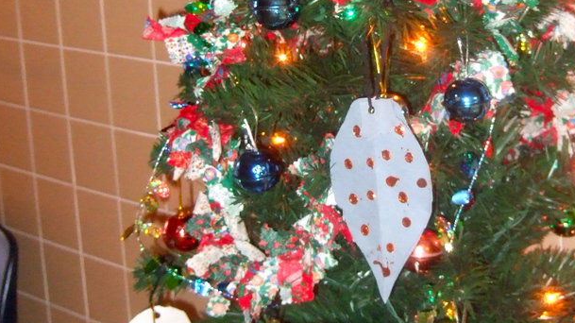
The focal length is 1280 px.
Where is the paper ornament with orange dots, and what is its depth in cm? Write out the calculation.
Position in the image: (380, 186)
Endpoints: (372, 100), (387, 297)
Apparent span = √((387 − 372)² + (297 − 100)²) = 198 px
Actual span ≈ 14.2 cm
Distance from the camera = focal length × actual span / apparent span = 1280 × 14.2 / 198 = 91.8 cm
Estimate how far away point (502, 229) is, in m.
1.018
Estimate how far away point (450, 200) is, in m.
1.014
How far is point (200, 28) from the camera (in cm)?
103.7
